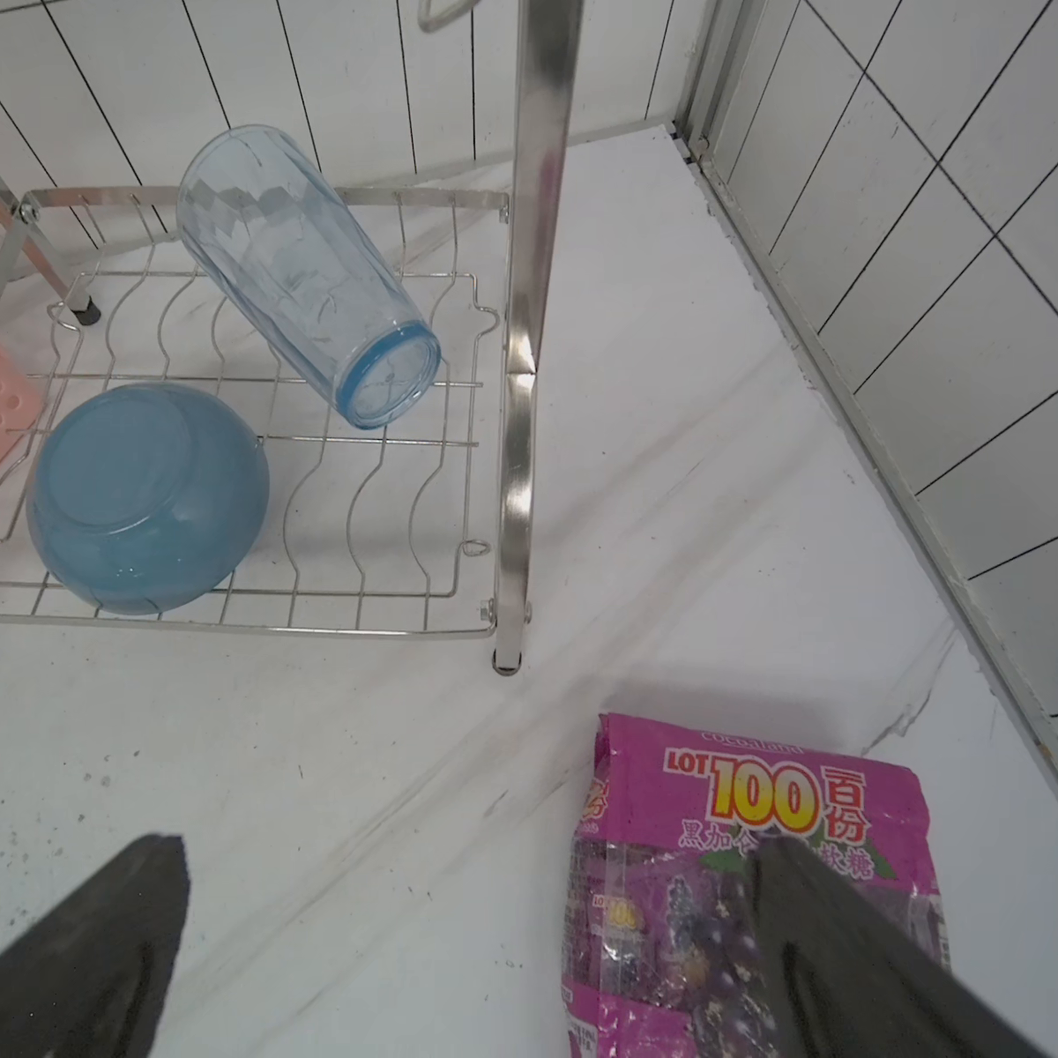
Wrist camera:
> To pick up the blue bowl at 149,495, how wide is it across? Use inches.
Something like 4.0 inches.
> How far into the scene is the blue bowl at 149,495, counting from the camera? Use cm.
I'd say 26.5 centimetres.
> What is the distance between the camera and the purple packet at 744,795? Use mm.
Roughly 245 millimetres.
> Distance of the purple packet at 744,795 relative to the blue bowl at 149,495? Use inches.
Roughly 11.1 inches.
